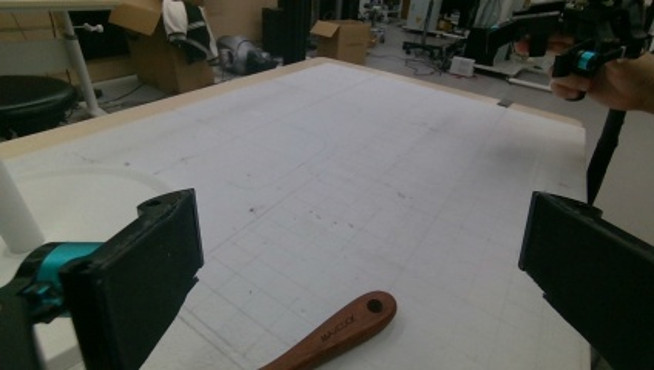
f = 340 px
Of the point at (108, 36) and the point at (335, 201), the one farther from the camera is the point at (108, 36).
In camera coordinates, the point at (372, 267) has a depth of 253 mm.
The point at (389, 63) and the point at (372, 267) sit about 3467 mm from each other.
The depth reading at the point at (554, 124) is 555 mm.
